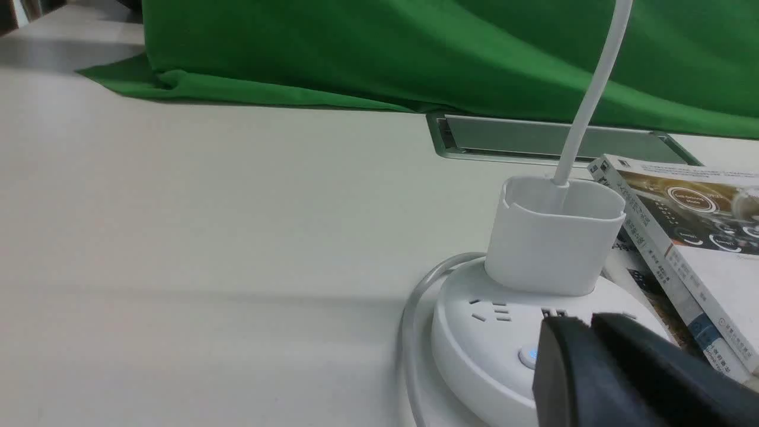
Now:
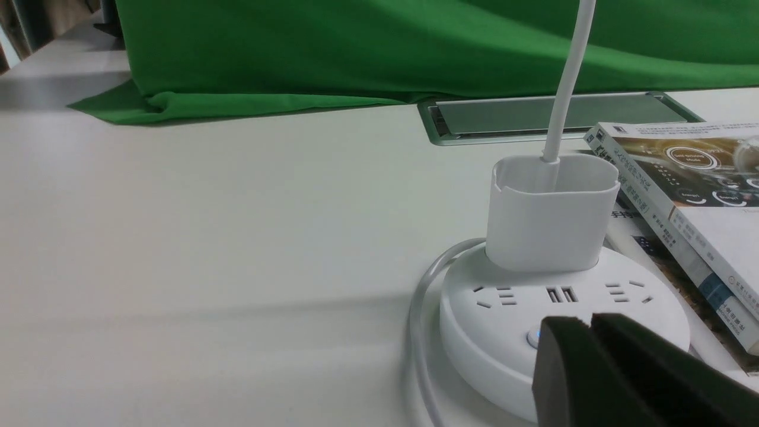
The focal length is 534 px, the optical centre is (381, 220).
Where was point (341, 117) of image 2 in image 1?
[350, 118]
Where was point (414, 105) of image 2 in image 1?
[423, 115]
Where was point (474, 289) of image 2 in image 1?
[470, 301]
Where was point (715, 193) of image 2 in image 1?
[712, 236]
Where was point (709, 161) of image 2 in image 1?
[708, 205]
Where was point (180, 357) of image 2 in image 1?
[168, 335]
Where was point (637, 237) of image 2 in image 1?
[631, 270]
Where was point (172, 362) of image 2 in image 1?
[159, 339]
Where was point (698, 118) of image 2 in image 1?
[698, 163]
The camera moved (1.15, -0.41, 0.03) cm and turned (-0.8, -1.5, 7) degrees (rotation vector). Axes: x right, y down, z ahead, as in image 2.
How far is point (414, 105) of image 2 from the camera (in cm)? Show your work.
In image 1: (423, 115)
Lens distortion: small
With the camera's turn undone = (423, 115) rotated by (0.8, 1.5, -7) degrees = (424, 102)
Shift in x = 424 - 414 = 10 px
Pixels from centre = 424 - 381 = 43 px
Depth = (focal length · move right - pixels from centre · move ahead) / shift = (534 · 1.15 - 43 · 0.03) / 10 = (614.1 - 1.29) / 10 = 612.81 / 10 = 61.3 cm
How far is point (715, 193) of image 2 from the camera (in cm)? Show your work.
In image 1: (712, 236)
Lens distortion: small
With the camera's turn undone = (712, 236) rotated by (0.8, 1.5, -7) degrees = (731, 187)
Shift in x = 731 - 715 = 16 px
Pixels from centre = 731 - 381 = 350 px
Depth = (focal length · move right - pixels from centre · move ahead) / shift = (534 · 1.15 - 350 · 0.03) / 16 = (614.1 - 10.5) / 16 = 603.6 / 16 = 37.7 cm
